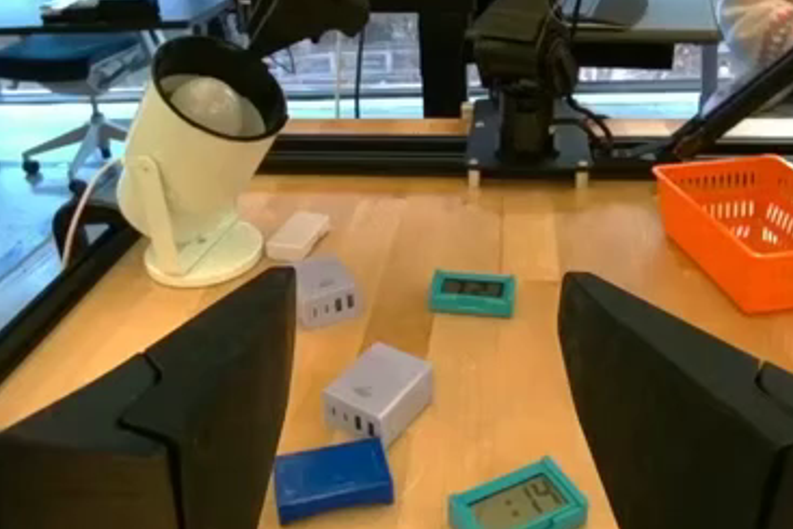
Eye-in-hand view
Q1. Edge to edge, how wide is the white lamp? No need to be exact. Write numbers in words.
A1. Ten centimetres.

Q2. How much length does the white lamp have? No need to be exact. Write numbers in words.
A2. Twenty centimetres.

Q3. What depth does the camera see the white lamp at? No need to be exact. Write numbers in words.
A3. Fifty-five centimetres.

